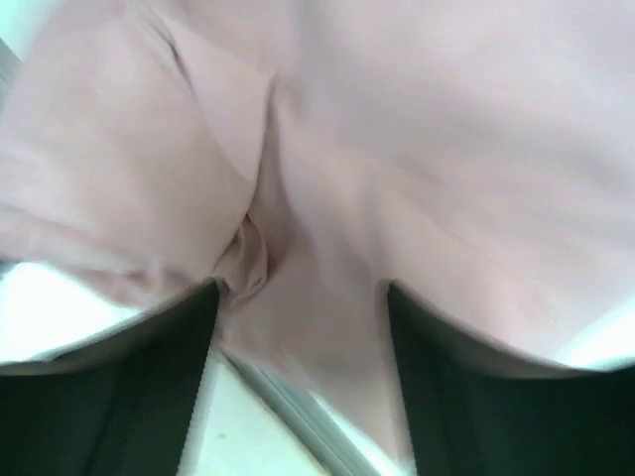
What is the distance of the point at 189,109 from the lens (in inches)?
8.83

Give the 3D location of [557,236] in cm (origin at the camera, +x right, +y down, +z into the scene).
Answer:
(13.7, -0.4, 22.0)

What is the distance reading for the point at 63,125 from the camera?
9.26 inches

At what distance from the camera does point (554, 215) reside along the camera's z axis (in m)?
0.217

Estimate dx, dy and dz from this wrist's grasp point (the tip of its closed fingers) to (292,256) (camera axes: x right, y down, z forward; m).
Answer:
(-0.010, -0.009, 0.094)

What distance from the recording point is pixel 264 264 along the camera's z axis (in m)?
0.244

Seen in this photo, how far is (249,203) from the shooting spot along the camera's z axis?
235 millimetres

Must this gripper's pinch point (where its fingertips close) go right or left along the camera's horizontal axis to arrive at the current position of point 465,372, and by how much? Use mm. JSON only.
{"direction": "right", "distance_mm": 32}

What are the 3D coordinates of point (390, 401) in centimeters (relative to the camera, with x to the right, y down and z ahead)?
(4.9, 10.6, 26.1)

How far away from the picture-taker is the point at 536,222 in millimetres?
220

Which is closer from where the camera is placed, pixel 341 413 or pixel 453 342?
pixel 453 342

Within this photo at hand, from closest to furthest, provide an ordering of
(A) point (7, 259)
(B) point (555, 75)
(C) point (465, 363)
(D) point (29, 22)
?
(C) point (465, 363) → (B) point (555, 75) → (D) point (29, 22) → (A) point (7, 259)

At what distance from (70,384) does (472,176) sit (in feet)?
0.692

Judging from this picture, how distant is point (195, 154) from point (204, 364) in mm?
145

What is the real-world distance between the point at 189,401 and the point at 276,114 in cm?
16.1

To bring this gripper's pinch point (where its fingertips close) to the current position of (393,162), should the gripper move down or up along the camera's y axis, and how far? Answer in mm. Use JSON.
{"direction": "up", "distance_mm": 63}

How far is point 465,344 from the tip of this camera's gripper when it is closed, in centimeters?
7.5

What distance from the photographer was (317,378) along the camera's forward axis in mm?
262

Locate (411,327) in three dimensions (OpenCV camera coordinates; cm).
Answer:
(2.4, 2.2, 10.1)

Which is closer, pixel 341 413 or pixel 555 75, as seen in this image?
pixel 555 75

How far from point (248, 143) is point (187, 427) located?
16.0 centimetres

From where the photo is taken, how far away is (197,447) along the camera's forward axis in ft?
0.985

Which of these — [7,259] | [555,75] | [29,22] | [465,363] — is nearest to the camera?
[465,363]

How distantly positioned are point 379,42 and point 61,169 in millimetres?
207

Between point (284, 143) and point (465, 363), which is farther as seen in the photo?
point (284, 143)

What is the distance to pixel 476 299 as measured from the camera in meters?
0.236

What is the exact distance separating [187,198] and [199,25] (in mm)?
97
